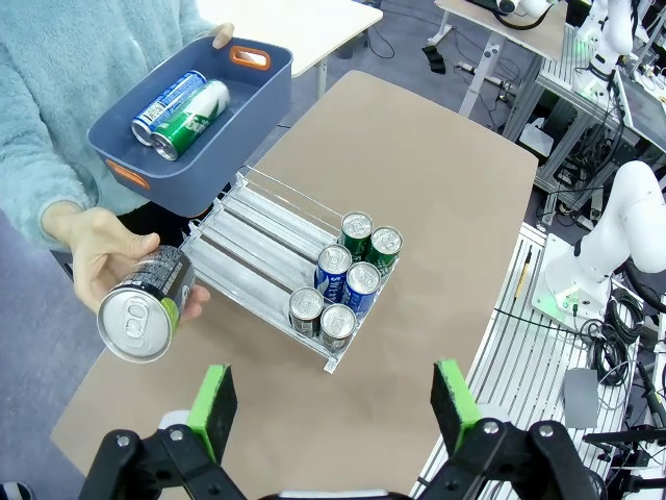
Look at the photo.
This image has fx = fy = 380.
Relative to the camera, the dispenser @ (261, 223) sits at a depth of 0.739 meters.
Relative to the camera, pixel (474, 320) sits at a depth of 0.686 meters.
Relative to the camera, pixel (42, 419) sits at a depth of 1.213 meters.
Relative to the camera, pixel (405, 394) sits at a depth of 0.613 meters.
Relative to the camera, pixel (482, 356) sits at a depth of 0.786 meters.
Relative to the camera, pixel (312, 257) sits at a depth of 0.712 meters.
